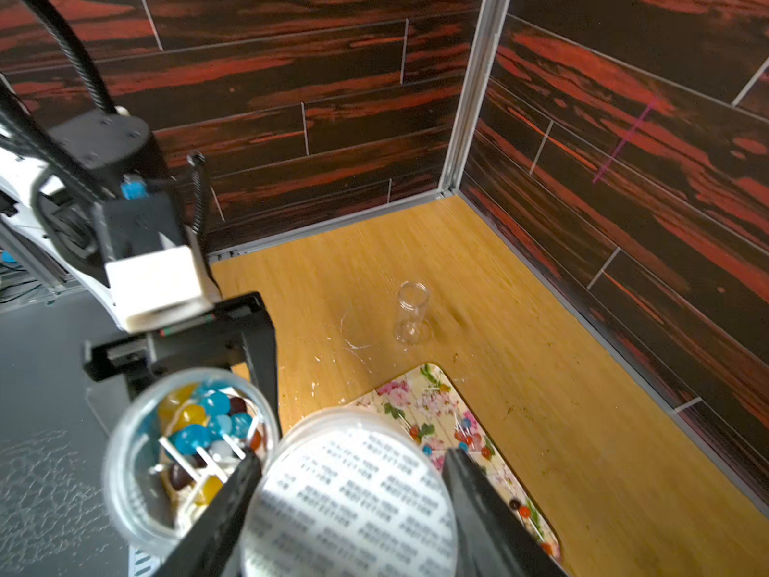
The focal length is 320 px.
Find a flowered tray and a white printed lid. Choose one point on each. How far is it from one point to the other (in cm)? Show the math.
Flowered tray: pixel (421, 401), depth ≈ 55.2 cm
White printed lid: pixel (350, 508), depth ≈ 7.5 cm
Difference in the image plane ≈ 18.7 cm
Depth difference = 55.2 - 7.5 = 47.7 cm
Total distance = √(difference in the image plane² + depth difference²) = √(18.7² + 47.7²) = 51.2 cm
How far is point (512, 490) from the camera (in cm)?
46.9
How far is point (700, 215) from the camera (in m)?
0.446
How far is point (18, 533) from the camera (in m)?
0.448
